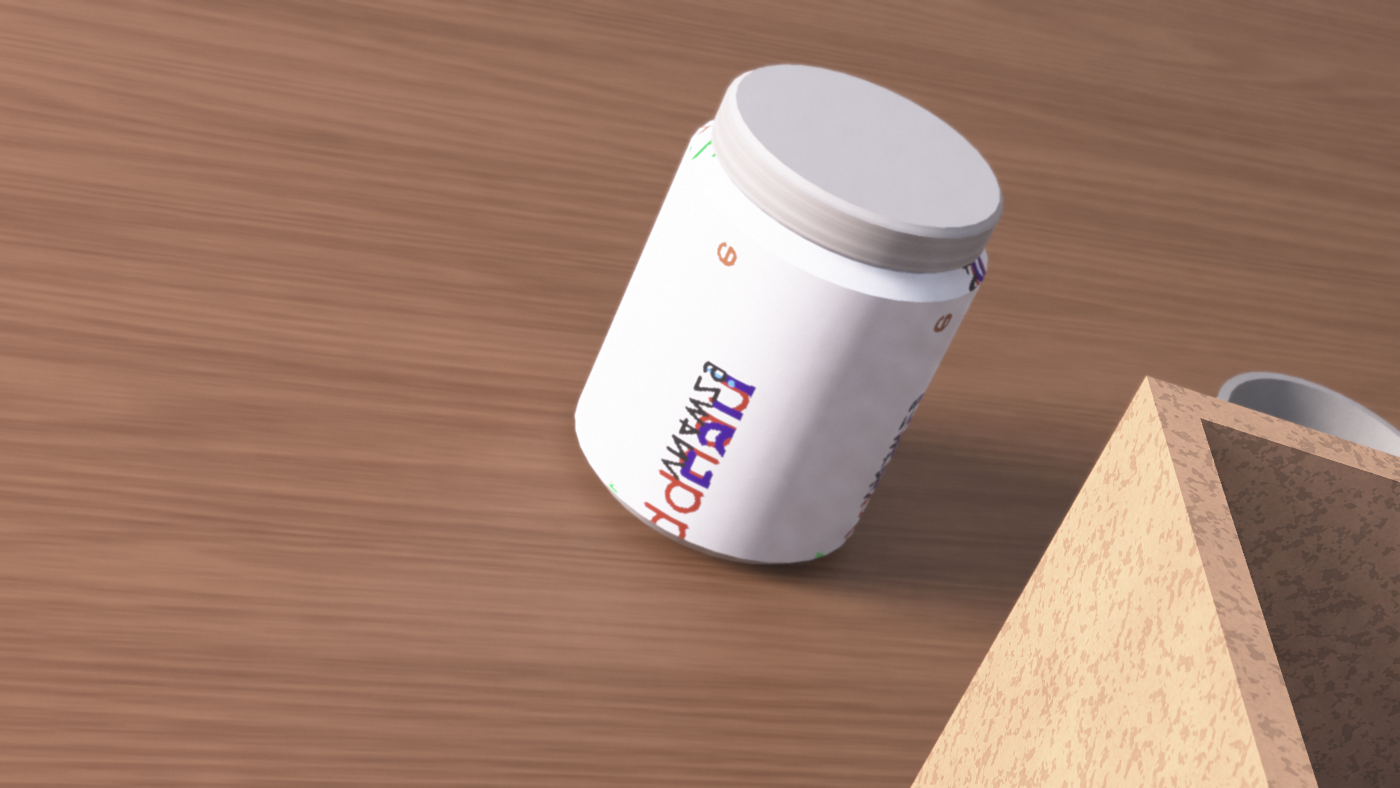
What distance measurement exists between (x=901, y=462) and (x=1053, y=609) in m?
0.377

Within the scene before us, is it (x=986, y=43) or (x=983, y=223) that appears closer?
(x=983, y=223)

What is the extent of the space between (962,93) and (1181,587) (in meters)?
0.684

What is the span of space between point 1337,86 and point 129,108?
63.3 cm

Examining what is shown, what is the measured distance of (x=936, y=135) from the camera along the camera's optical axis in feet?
2.319

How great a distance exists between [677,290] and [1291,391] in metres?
0.184

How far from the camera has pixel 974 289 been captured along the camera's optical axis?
2.253 feet

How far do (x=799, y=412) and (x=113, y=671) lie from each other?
0.194m

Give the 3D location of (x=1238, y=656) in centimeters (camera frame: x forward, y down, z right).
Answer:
(35.1, 3.6, 7.3)

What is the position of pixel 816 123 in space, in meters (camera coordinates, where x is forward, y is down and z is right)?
(0.685, -0.072, 0.031)

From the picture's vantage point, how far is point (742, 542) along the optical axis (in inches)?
27.79

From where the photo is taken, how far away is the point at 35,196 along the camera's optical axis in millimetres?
735

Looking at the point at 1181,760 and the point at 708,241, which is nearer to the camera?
the point at 1181,760

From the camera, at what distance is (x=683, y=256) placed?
2.235 ft

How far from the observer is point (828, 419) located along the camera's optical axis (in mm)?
685

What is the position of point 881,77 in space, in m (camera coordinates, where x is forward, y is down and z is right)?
(1.021, -0.125, 0.072)

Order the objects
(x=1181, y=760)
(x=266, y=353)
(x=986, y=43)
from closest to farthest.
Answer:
(x=1181, y=760)
(x=266, y=353)
(x=986, y=43)

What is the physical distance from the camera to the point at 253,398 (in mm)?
696

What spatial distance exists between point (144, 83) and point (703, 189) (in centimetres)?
22.4

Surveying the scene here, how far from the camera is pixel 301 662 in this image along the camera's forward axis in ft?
2.026

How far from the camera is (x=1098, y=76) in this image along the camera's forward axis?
1.107 meters

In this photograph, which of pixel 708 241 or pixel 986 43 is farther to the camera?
pixel 986 43

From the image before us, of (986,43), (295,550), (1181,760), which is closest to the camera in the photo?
(1181,760)
